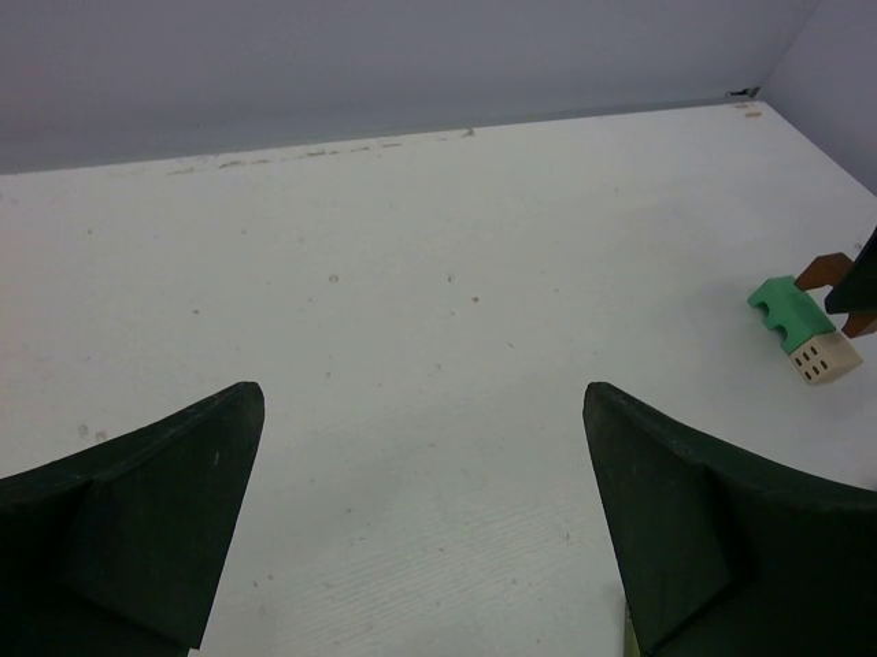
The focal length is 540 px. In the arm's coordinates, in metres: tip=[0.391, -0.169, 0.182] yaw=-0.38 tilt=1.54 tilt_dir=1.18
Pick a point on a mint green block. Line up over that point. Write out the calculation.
Mint green block: pixel (792, 314)
Spot straight below the gripper: (380, 591)
Offset right in the image: about 0.318 m
Offset up in the image: about 0.210 m
Image right, in the arm's axes = (cos(yaw), sin(yaw)) = (cos(-0.38), sin(-0.38)) = (0.929, -0.371)
Image up, in the arm's axes = (-sin(yaw), cos(yaw)) = (0.371, 0.929)
Move = offset right * image right + offset up * image up = 0.318 * (0.929, -0.371) + 0.210 * (0.371, 0.929) = (0.373, 0.077) m
Goal = tip + move = (0.391, -0.169) + (0.373, 0.077) = (0.764, -0.092) m
Length of the move = sqrt(0.373^2 + 0.077^2) = 0.381 m
Lined up before the move (within 0.02 m)? 0.381 >= 0.02, so no
